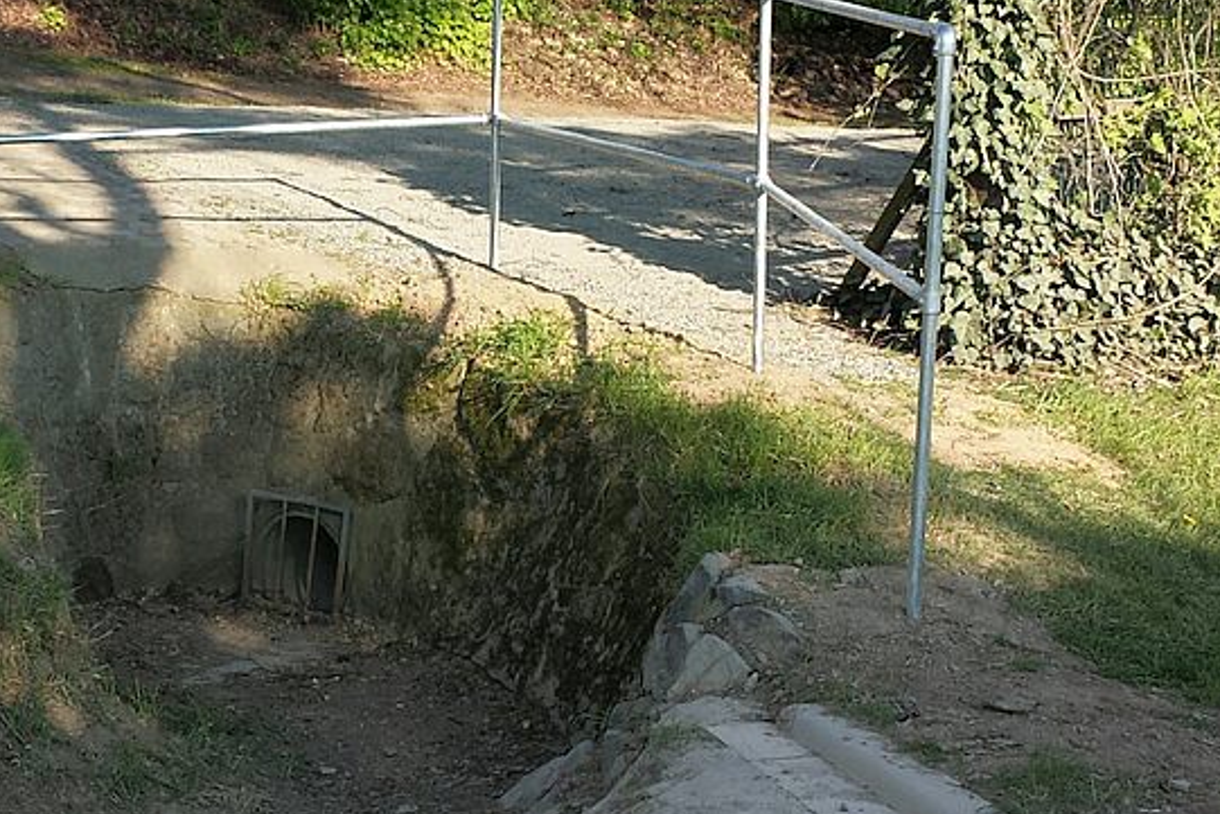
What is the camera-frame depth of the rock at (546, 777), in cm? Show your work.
Opposite edges: (501, 809), (596, 742)
Physical size parallel to the image plane: about 33.4 cm
Size in the image = sqrt((596 - 501)^2 + (809 - 742)^2) = 116 px
Focal length: about 2240 px
Distance = focal length * physical size / size in the image = 2240 * 33.4 / 116 = 645.0 cm
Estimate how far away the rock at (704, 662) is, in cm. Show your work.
Opposite edges: (642, 670), (753, 671)
Physical size parallel to the image plane: about 30.8 cm
Size in the image = sqrt((753 - 642)^2 + (671 - 670)^2) = 111 px
Distance = focal length * physical size / size in the image = 2240 * 30.8 / 111 = 621.5 cm
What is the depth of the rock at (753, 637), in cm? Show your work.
Opposite edges: (715, 630), (799, 630)
Physical size parallel to the image plane: about 22.7 cm
Size in the image = 799 - 715 = 84 px
Distance = focal length * physical size / size in the image = 2240 * 22.7 / 84 = 605.3 cm
